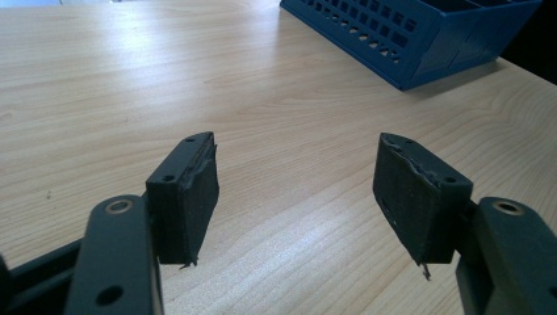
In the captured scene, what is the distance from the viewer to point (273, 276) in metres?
0.164

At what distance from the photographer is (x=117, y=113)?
0.233m

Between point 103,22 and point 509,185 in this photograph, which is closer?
point 509,185

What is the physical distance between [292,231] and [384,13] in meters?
0.277

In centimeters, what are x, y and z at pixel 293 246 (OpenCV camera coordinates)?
(1.0, 5.6, 17.8)

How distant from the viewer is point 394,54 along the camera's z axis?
0.330 meters

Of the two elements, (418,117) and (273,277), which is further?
(418,117)

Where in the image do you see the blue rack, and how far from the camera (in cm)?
(419,40), 29.6 cm

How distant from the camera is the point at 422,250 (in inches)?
3.16

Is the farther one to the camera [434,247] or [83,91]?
[83,91]

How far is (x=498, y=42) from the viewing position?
40.1 cm

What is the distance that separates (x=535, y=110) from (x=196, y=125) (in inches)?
16.14

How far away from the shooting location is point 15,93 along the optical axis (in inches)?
9.03

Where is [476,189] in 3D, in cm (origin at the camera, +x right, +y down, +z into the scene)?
(16.9, 2.8, 24.0)

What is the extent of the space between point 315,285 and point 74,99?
0.240 metres

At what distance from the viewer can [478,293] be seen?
65 mm

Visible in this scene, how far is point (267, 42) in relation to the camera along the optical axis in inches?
14.24

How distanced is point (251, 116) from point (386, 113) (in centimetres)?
14.3
